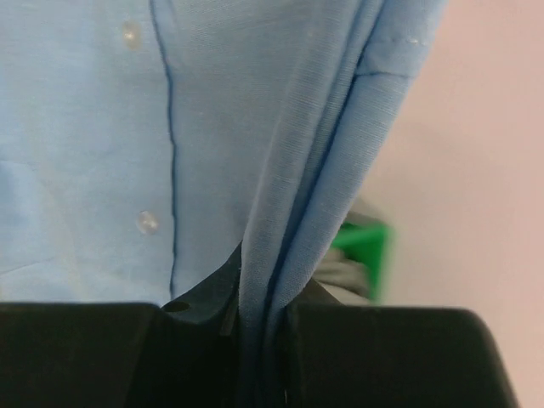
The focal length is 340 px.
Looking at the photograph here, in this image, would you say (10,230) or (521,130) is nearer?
(10,230)

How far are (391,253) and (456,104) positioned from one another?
7.87 inches

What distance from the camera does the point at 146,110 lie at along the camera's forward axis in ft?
0.734

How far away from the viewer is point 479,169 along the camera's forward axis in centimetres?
35.3

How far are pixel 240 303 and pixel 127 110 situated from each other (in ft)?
0.630

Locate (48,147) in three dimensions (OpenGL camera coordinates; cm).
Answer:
(-15.3, 3.6, -21.9)

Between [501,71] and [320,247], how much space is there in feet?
1.151

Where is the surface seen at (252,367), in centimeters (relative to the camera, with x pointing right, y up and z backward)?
(-0.7, -4.3, -8.6)

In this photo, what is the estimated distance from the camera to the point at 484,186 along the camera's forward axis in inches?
13.85

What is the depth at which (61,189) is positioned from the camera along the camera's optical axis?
22.8cm

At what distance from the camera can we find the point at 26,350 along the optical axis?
31mm

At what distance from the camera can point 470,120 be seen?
0.354m

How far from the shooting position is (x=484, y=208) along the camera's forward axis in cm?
35.4

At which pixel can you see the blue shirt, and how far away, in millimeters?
(102,127), 225 millimeters

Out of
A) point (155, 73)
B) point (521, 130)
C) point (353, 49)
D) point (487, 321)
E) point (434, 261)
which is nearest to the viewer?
point (353, 49)

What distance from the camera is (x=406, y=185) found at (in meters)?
0.419

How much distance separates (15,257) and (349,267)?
0.350m

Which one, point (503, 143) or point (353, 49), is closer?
point (353, 49)
